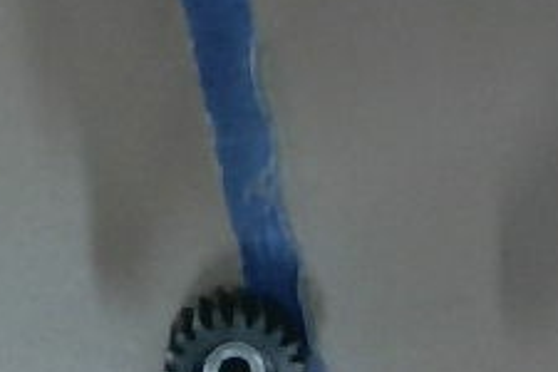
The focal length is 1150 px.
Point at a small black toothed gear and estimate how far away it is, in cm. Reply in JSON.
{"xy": [239, 355], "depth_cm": 17.3}
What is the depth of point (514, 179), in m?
0.172
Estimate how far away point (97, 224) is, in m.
0.178
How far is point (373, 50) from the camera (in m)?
0.170
